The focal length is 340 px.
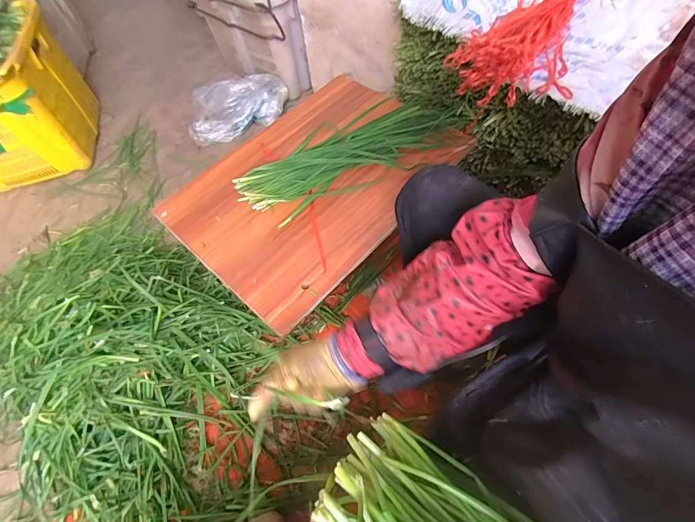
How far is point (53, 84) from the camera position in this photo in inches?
41.30

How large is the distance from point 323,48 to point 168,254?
83.4 cm

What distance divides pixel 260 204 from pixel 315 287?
7.97 inches

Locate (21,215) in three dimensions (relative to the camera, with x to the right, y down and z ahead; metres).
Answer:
(-1.169, -0.164, 1.232)

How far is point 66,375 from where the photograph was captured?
0.692 metres

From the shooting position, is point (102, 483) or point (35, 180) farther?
point (35, 180)

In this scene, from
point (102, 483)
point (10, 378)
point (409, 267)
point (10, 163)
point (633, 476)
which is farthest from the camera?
point (10, 163)

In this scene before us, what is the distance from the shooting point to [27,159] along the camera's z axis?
1215 millimetres

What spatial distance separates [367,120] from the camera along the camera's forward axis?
784 millimetres

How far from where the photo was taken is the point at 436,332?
0.359 meters

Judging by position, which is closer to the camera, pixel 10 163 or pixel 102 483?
pixel 102 483

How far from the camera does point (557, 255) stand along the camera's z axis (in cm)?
28.5

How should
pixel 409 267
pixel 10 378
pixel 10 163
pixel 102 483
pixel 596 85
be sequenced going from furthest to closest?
pixel 10 163, pixel 10 378, pixel 102 483, pixel 596 85, pixel 409 267

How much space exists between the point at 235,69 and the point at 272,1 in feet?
2.045

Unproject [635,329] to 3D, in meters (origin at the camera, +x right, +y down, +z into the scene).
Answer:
(0.180, 0.043, 0.215)

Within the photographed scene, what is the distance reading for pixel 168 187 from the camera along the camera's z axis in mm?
1217

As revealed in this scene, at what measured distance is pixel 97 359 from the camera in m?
0.687

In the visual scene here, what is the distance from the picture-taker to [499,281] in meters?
0.328

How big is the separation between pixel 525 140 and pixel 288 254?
1.882ft

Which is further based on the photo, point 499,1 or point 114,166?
point 114,166

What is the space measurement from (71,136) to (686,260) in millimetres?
1603

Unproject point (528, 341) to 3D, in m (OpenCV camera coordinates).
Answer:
(0.230, 0.103, 0.437)

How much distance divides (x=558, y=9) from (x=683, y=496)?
32.81 inches
